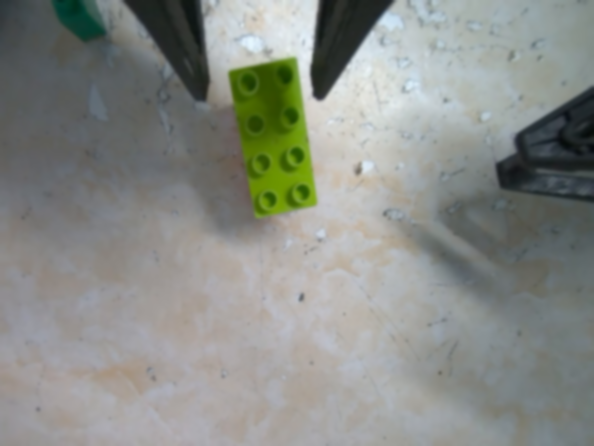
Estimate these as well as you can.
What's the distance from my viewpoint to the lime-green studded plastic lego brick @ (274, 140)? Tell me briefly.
11.2 cm.
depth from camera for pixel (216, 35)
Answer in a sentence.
The depth is 14.6 cm.
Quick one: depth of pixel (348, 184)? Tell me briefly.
About 17.5 cm from the camera.
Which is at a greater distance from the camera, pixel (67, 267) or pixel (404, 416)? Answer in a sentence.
Pixel (404, 416) lies farther out.
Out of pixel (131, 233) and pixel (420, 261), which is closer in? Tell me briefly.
Pixel (131, 233).
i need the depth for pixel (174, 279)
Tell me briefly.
Estimated at 16.3 cm.
